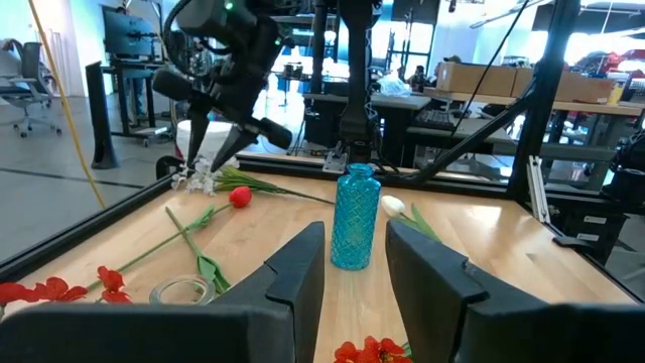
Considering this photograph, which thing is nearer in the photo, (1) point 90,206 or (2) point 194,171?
(2) point 194,171

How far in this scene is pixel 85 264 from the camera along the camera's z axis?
0.38m

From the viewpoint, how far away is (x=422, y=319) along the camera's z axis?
0.08 metres

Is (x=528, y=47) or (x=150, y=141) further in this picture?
(x=150, y=141)

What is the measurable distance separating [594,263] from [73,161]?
3911mm

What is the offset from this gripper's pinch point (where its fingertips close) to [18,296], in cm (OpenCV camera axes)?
(-24.4, 6.7, 13.7)

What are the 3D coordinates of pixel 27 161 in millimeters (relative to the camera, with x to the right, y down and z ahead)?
(-2808, -213, 3050)

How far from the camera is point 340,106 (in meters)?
1.39

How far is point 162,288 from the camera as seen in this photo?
34.7cm

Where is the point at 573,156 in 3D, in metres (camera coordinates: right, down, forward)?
(2.050, -0.228, 2.663)

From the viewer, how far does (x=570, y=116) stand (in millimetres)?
2988

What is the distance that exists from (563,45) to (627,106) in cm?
266.8

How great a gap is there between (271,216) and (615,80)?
3.32 m

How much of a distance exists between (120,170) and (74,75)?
2.45 m

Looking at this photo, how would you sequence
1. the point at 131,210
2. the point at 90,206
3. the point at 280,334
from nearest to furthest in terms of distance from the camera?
the point at 280,334 → the point at 131,210 → the point at 90,206

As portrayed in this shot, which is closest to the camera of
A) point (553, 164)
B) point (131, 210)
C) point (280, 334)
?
point (280, 334)

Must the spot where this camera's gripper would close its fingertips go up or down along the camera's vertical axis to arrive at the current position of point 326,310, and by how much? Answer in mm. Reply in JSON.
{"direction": "down", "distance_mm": 113}

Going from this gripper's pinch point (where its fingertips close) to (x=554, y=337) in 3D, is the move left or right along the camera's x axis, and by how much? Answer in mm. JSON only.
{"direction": "right", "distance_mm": 18}

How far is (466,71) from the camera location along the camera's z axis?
7.976 feet

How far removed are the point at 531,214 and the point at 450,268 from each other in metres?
0.73

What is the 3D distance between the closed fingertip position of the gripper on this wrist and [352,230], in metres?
0.30

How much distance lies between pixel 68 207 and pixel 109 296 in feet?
8.67

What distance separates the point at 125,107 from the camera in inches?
153.92

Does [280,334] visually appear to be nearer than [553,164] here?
Yes

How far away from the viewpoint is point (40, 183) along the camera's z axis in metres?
2.64

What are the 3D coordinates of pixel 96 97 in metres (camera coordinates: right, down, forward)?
(-2.086, -0.794, 2.946)

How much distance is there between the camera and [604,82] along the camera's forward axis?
260.5cm
